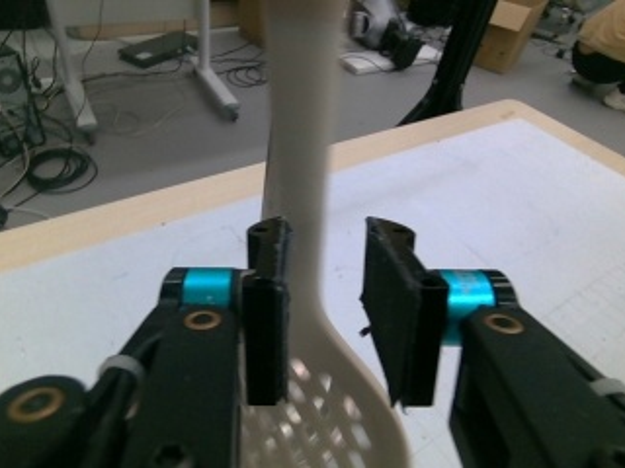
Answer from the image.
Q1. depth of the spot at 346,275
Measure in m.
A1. Seen from the camera, the spot at 346,275 lies at a depth of 0.402 metres.

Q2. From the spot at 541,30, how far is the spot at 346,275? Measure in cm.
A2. The real-world distance between the spot at 541,30 and the spot at 346,275 is approximately 379.7 centimetres.

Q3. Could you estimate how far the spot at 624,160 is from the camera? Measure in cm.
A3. The distance from the camera to the spot at 624,160 is 68.5 centimetres.

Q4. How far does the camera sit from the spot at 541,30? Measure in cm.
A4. The range from the camera to the spot at 541,30 is 336.9 centimetres.

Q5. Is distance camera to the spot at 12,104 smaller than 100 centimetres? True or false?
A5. False.

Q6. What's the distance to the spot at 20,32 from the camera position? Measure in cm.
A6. The spot at 20,32 has a depth from the camera of 210.4 centimetres.

